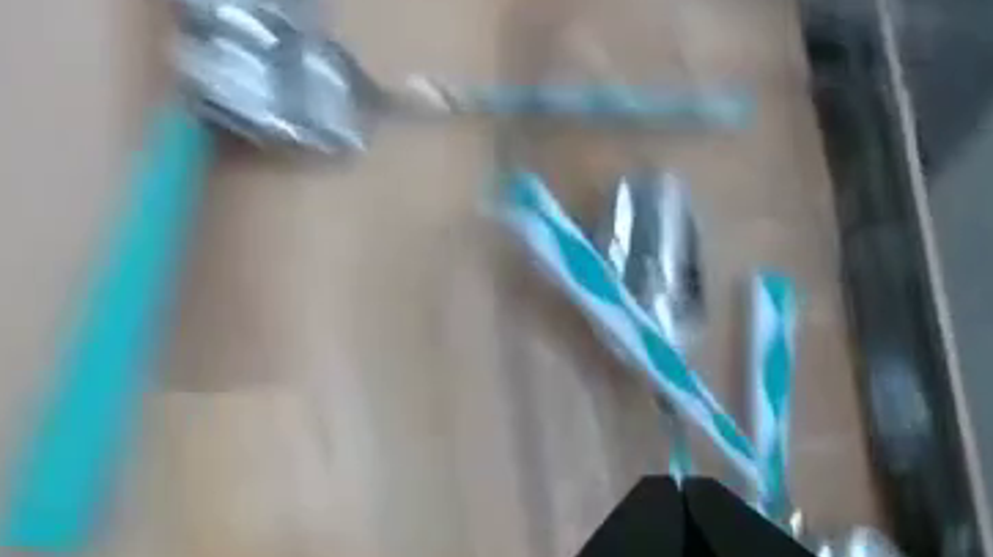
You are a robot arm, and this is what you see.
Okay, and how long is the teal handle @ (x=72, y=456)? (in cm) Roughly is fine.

11 centimeters

